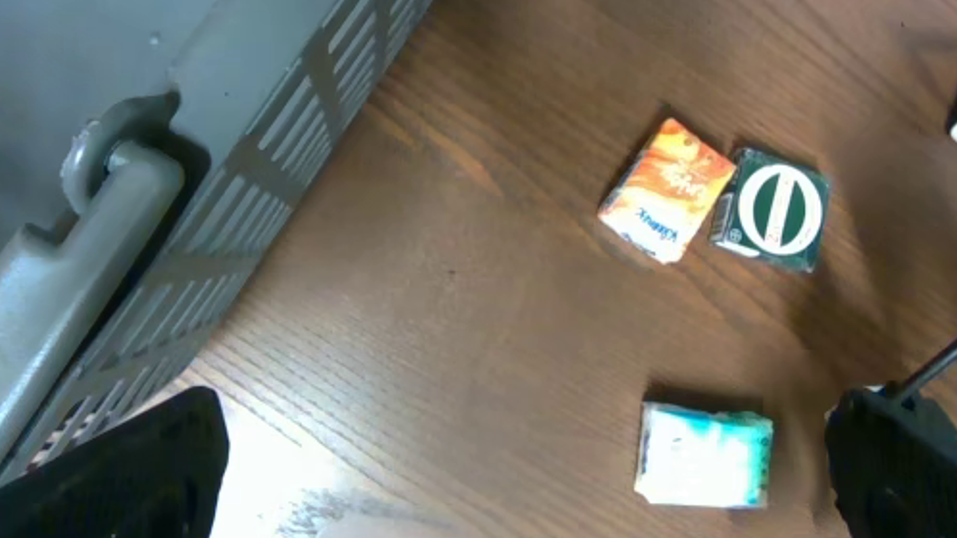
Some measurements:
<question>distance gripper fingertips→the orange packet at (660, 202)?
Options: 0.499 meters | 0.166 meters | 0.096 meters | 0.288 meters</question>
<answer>0.288 meters</answer>
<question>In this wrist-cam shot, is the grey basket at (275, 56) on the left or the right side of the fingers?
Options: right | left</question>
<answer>left</answer>
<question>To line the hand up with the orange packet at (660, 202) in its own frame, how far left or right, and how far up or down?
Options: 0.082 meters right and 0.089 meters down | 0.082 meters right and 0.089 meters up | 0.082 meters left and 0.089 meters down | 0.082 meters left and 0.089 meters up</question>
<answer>0.082 meters right and 0.089 meters down</answer>
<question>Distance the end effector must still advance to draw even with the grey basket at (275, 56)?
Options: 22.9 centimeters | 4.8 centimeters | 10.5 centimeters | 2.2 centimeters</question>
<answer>10.5 centimeters</answer>
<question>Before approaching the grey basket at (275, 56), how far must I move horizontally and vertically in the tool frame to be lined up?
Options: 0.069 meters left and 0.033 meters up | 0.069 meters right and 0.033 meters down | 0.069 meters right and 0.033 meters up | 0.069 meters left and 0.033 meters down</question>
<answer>0.069 meters left and 0.033 meters up</answer>
